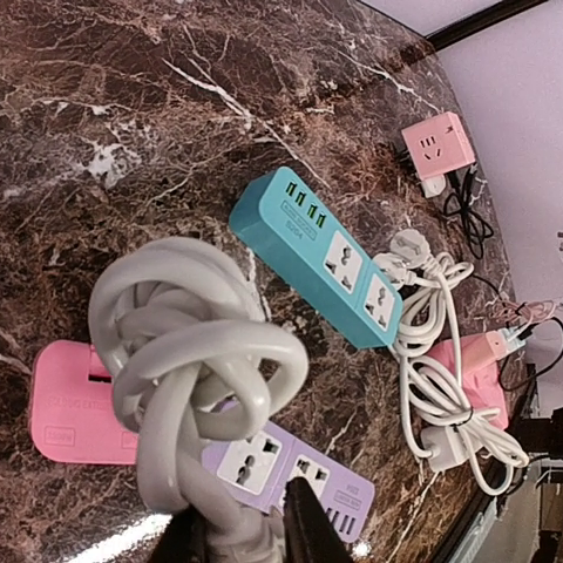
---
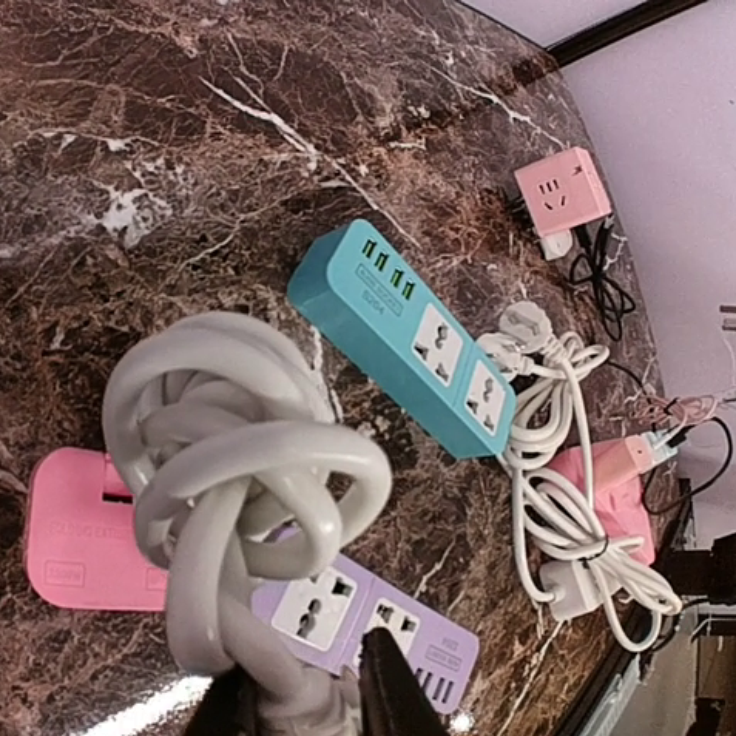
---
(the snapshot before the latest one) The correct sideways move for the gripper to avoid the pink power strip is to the right.
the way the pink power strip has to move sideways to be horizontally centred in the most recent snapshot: right.
